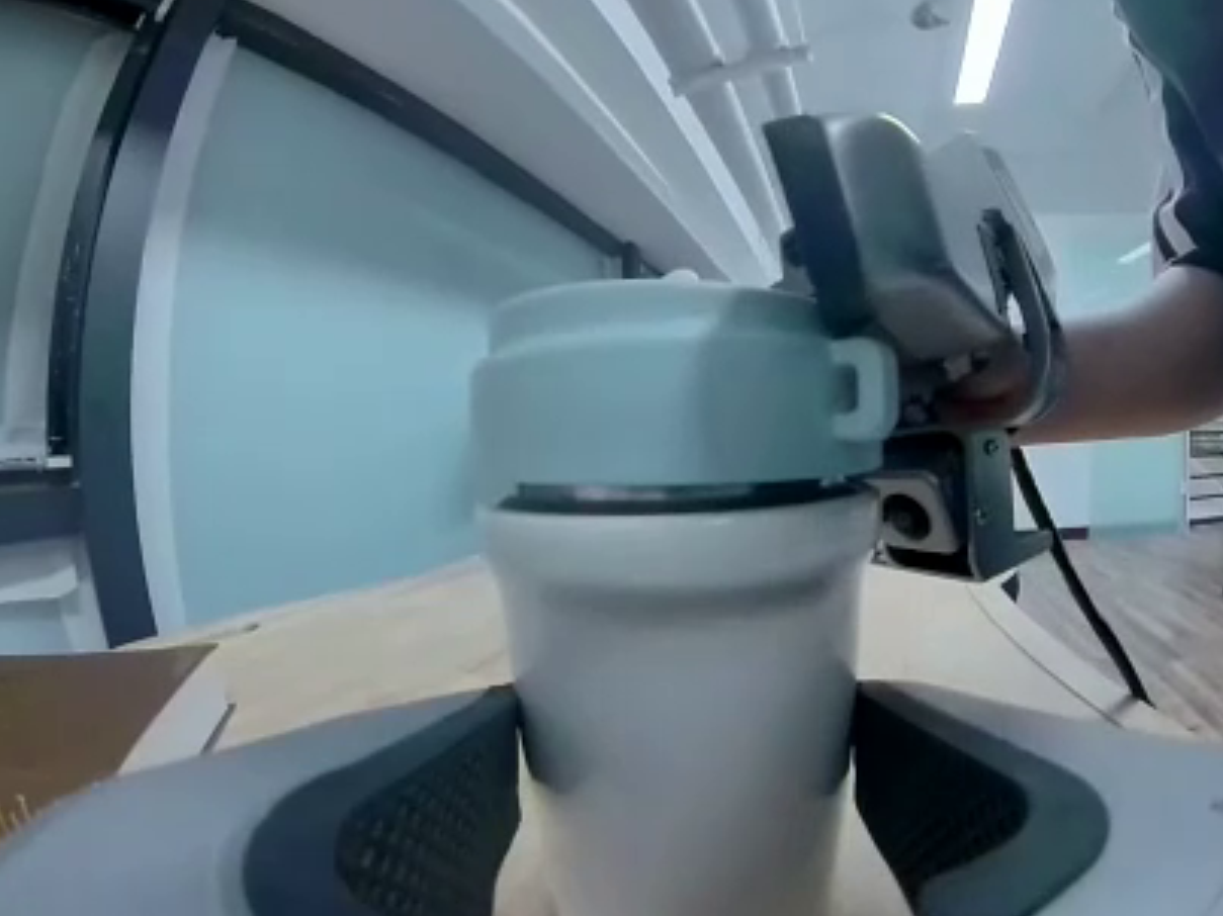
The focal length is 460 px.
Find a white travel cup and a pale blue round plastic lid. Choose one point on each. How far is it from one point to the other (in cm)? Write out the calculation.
White travel cup: at (678, 438), depth ≈ 6.2 cm
Pale blue round plastic lid: at (608, 383), depth ≈ 6.1 cm
Gap in the image plane ≈ 1.2 cm
Depth gap = 6.2 - 6.1 = 0.1 cm
Distance = √(gap in the image plane² + depth gap²) = √(1.2² + 0.1²) = 1.2 cm
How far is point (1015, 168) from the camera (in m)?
2.717
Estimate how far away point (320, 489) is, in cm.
78.0
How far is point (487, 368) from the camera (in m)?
0.072
